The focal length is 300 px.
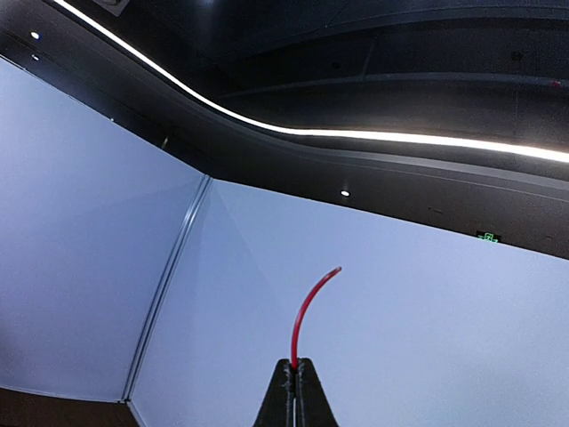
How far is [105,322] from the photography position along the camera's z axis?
860mm

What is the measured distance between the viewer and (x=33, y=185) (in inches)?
25.03

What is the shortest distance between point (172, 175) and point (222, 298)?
0.448 metres

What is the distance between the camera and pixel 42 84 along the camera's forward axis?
588 millimetres

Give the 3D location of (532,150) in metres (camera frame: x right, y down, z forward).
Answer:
(1.653, -0.412, 1.547)

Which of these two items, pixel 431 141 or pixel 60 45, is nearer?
pixel 431 141

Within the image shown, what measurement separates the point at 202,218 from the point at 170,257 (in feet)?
0.621

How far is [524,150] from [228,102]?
9.731 feet

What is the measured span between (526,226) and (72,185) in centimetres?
338.1

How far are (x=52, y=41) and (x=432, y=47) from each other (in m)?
3.859

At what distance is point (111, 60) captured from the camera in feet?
8.358

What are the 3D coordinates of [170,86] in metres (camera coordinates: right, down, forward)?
(-1.289, -1.358, 2.919)

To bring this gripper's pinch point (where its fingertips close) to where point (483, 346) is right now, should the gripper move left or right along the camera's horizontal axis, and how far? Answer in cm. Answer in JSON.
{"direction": "right", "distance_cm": 32.5}

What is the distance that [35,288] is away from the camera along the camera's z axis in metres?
0.670

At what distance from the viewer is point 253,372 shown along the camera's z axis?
657 mm

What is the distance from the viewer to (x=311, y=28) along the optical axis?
6.618 ft

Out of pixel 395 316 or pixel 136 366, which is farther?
pixel 136 366

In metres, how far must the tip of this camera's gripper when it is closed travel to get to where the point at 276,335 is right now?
0.613

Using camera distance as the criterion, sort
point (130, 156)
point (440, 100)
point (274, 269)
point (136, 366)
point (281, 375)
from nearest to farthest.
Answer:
point (281, 375)
point (274, 269)
point (130, 156)
point (136, 366)
point (440, 100)

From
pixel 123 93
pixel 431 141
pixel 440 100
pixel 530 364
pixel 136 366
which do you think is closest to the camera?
pixel 530 364

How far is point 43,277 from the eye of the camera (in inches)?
27.09

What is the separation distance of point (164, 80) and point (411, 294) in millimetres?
3084

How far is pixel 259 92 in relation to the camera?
2965 mm

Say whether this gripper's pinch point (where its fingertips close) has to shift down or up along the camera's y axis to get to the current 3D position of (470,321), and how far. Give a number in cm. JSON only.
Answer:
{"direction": "down", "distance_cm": 13.4}

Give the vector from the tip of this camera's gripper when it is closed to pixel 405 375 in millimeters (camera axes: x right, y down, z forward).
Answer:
(209, 241, 369)

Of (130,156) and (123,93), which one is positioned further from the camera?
(123,93)

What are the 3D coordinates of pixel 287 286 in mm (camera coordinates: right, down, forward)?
(-3, 176, 692)
